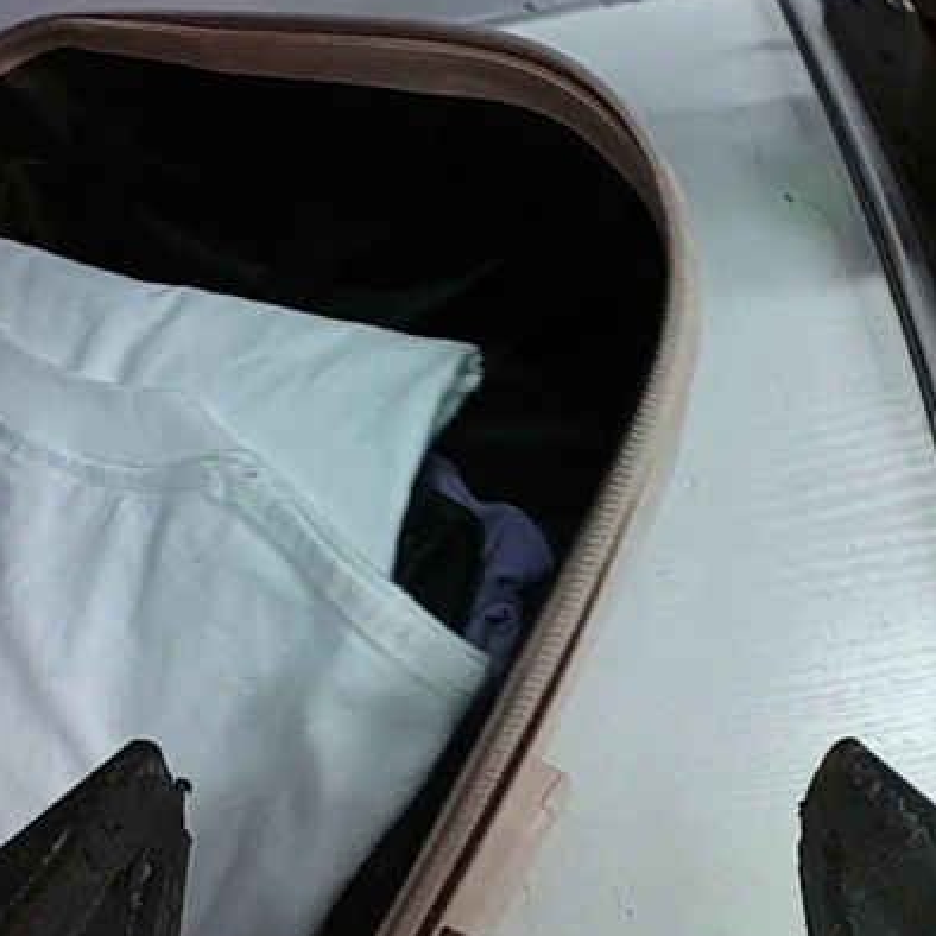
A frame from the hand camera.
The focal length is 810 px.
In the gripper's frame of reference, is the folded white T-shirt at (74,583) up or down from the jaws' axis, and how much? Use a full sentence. The TCP, moving up or down in gripper coordinates to center on the folded white T-shirt at (74,583), needs to go 0.052 metres down.
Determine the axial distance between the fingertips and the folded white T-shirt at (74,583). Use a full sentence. The approach depth from the fingertips to the folded white T-shirt at (74,583) is about 0.098 metres.
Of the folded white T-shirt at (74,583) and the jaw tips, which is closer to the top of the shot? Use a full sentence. The folded white T-shirt at (74,583) is nearer the top of the shot than the jaw tips.
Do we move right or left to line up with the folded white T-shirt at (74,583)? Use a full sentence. With the gripper as reference, the folded white T-shirt at (74,583) sits to the left.
